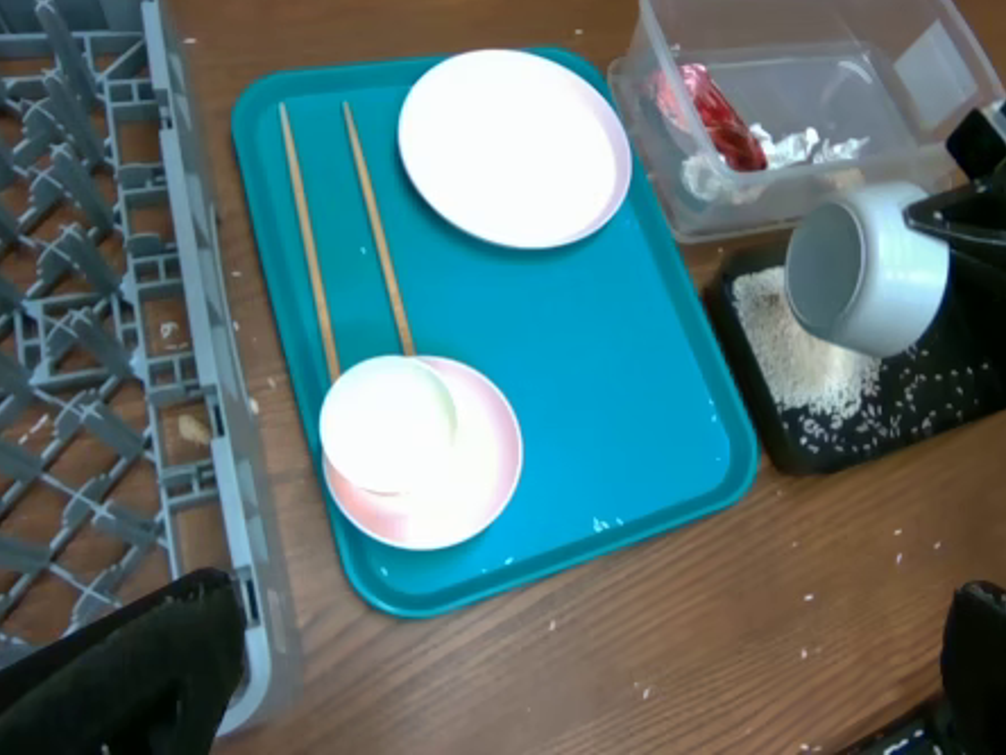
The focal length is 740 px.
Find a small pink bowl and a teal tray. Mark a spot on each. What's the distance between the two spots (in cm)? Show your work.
Small pink bowl: at (420, 520), depth ≈ 43.8 cm
Teal tray: at (576, 323), depth ≈ 56.3 cm
Offset in the image plane ≈ 15.1 cm
Depth offset = 56.3 - 43.8 = 12.5 cm
Total distance = √(offset in the image plane² + depth offset²) = √(15.1² + 12.5²) = 19.6 cm
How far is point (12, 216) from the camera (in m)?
0.453
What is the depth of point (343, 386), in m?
0.410
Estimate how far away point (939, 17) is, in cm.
67.7
